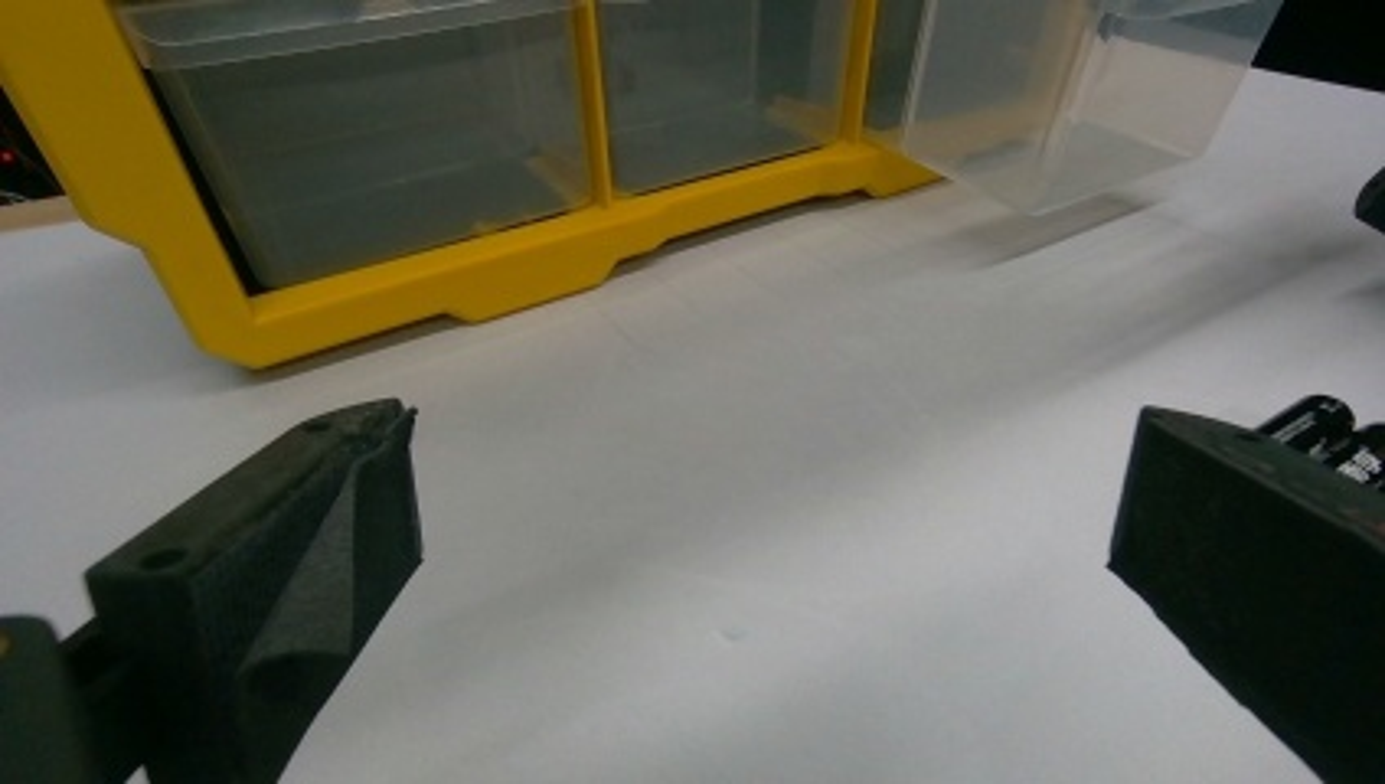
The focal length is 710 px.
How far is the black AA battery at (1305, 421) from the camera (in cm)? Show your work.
Real size ≈ 1.4 cm
Opposite edges: (1294, 403), (1325, 450)
Size in the image = √((1325 − 1294)² + (450 − 403)²) = 56 px
Distance from the camera = focal length × real size / size in the image = 710 × 1.4 / 56 = 17.7 cm
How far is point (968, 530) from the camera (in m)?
0.176
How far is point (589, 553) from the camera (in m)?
0.171
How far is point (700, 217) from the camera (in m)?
0.278
